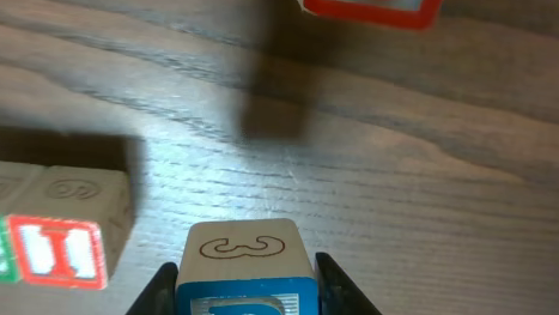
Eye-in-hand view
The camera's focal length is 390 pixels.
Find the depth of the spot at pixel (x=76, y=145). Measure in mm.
Somewhere near 134 millimeters.
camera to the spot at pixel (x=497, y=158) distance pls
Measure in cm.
About 14 centimeters.
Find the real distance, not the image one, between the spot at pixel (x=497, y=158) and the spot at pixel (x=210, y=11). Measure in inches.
Approximately 4 inches.
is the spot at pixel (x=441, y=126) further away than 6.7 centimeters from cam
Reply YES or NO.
YES
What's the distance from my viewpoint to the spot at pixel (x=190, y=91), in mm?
Roughly 126 millimeters from the viewpoint.
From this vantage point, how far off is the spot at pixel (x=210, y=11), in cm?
11 centimeters or so.
